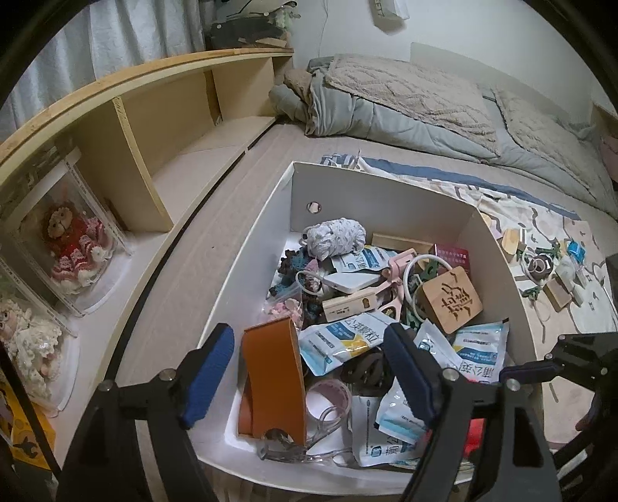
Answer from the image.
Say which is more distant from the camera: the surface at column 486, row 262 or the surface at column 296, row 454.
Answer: The surface at column 486, row 262
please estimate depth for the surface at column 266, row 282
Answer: Roughly 25 centimetres
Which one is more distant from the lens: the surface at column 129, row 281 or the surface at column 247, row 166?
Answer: The surface at column 247, row 166
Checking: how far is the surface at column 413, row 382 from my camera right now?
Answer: Roughly 8 centimetres
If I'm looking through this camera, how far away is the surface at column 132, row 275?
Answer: Roughly 29 centimetres
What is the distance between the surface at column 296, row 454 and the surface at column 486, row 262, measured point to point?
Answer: Roughly 29 centimetres
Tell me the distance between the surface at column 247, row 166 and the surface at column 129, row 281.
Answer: Roughly 39 centimetres
